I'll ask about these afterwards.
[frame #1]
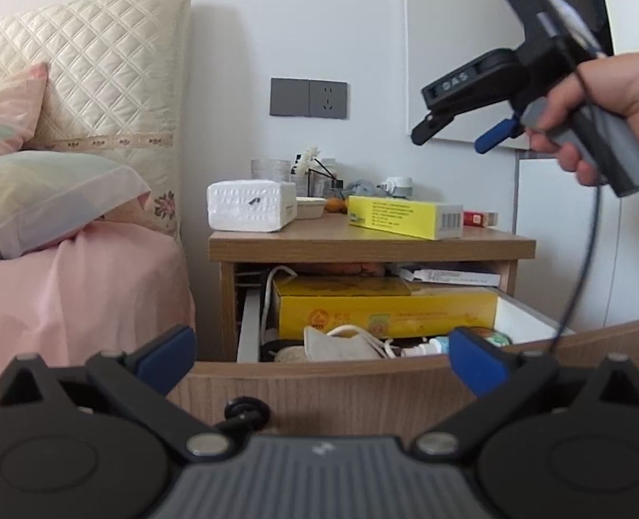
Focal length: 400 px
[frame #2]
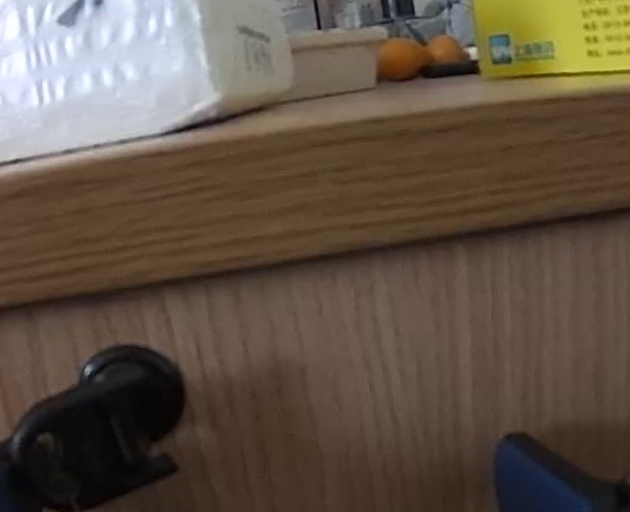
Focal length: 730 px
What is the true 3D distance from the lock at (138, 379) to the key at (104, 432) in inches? As the crow flies, the lock at (138, 379) to the key at (104, 432) is 0.5 in.
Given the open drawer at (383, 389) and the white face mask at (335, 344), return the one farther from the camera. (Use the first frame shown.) In terms of distance to the camera, between the open drawer at (383, 389) and the white face mask at (335, 344) the larger belongs to the white face mask.
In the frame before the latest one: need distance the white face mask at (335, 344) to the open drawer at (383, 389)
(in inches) The estimated distance from the open drawer at (383, 389) to the white face mask at (335, 344) is 6.6 in.
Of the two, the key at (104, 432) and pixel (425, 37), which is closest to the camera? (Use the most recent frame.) Comparing the key at (104, 432) with pixel (425, 37), the nearer to the camera is the key at (104, 432).
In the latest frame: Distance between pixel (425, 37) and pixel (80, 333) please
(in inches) distance from pixel (425, 37) to pixel (80, 333) is roughly 16.4 in
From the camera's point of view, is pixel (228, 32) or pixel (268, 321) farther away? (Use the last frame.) Between pixel (228, 32) and pixel (268, 321), the one that lies farther from the camera is pixel (228, 32).
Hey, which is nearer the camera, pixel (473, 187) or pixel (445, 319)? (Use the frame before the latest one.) Of pixel (473, 187) and pixel (445, 319), the camera is closer to pixel (445, 319).
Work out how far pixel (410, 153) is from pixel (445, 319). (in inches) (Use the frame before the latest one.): Pixel (445, 319) lies at a distance from pixel (410, 153) of about 21.3 in.
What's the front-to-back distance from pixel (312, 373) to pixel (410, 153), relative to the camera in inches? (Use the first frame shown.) The depth of pixel (410, 153) minus the depth of pixel (312, 373) comes out to 27.0 in.
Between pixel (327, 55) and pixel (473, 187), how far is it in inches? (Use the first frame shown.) The distance separating pixel (473, 187) and pixel (327, 55) is roughly 18.8 in.
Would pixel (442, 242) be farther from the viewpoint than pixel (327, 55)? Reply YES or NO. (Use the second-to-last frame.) NO
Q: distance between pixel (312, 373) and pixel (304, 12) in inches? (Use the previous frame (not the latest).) The estimated distance from pixel (304, 12) to pixel (312, 373) is 33.3 in.
